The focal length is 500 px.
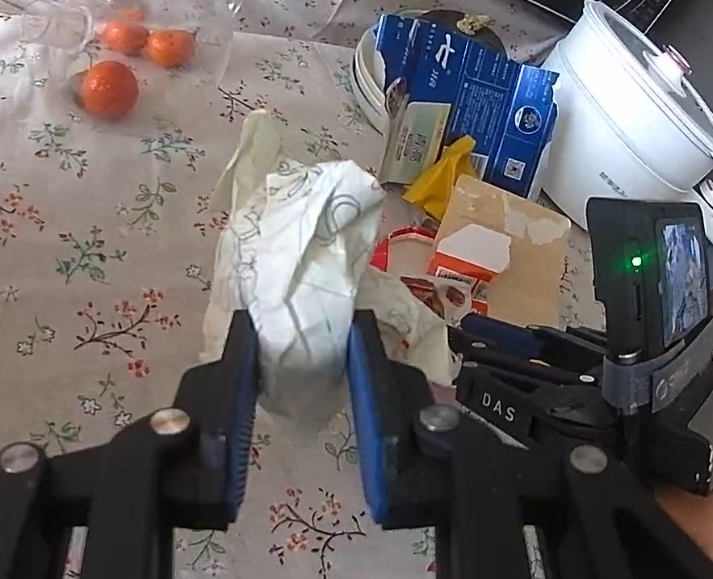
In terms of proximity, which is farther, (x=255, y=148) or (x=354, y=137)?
(x=354, y=137)

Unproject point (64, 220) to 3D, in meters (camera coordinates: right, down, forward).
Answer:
(-0.174, -0.036, 0.258)

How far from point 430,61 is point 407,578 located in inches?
13.63

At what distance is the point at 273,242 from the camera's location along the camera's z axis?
0.123 meters

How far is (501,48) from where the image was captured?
0.394 metres

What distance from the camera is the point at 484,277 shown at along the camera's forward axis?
342mm

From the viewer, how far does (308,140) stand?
1.268ft

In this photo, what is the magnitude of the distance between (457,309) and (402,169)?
117 mm

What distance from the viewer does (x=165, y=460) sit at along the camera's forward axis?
7.2 cm

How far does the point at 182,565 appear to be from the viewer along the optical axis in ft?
0.680

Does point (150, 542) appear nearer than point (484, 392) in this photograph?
Yes

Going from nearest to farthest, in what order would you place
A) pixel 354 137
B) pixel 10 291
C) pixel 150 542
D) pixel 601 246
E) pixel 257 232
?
pixel 150 542 → pixel 257 232 → pixel 601 246 → pixel 10 291 → pixel 354 137

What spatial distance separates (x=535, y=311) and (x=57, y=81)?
15.95 inches

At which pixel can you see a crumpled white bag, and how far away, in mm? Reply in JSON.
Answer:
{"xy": [308, 275], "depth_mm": 119}

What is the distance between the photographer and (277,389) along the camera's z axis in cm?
11.7

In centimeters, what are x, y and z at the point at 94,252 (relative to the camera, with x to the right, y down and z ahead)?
(-15.2, -1.7, 26.0)

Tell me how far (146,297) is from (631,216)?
24.4cm

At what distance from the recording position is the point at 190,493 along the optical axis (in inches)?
2.75
